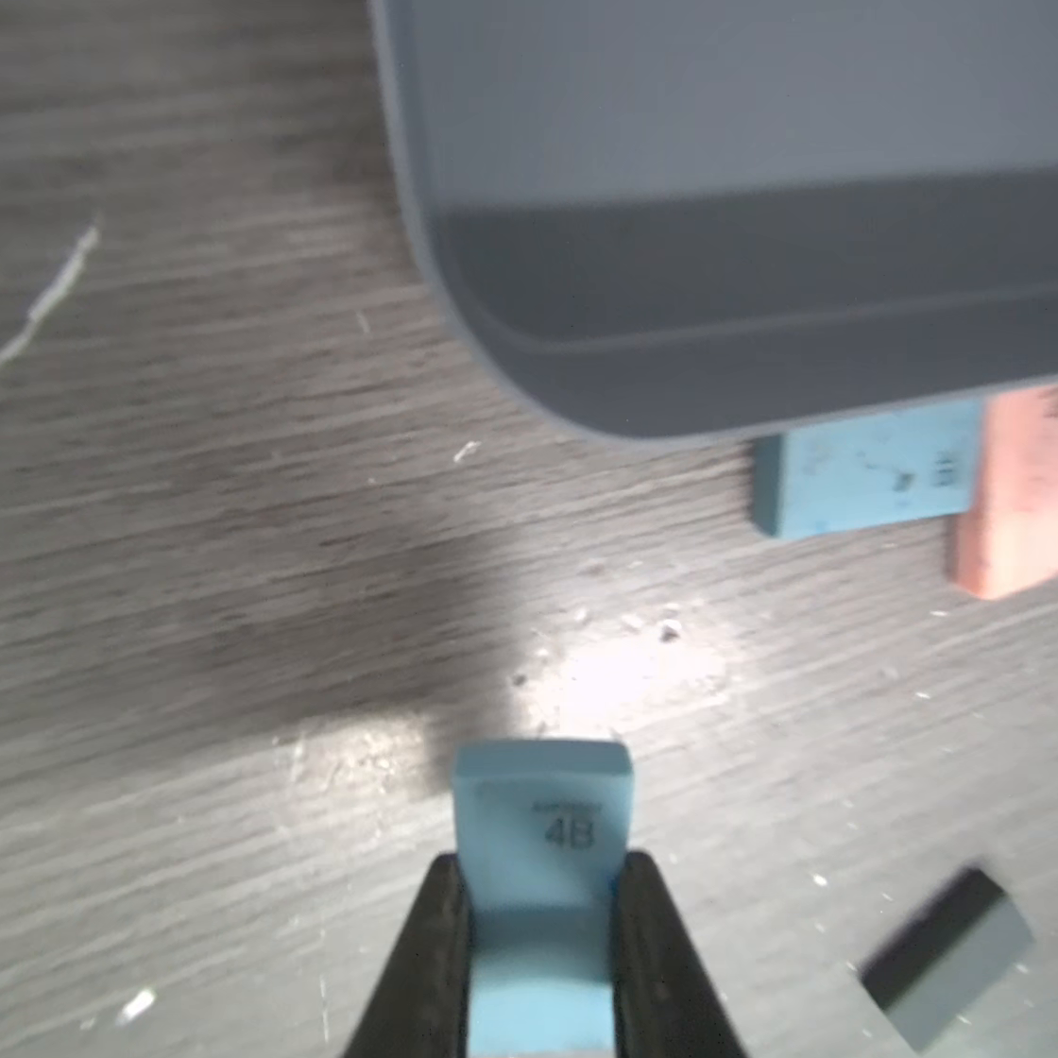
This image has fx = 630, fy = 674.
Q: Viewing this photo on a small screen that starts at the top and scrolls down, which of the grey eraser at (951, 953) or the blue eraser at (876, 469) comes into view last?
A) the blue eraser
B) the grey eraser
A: B
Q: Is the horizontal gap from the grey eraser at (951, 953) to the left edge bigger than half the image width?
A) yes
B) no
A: A
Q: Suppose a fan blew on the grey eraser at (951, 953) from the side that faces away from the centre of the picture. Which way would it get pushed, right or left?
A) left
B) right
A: A
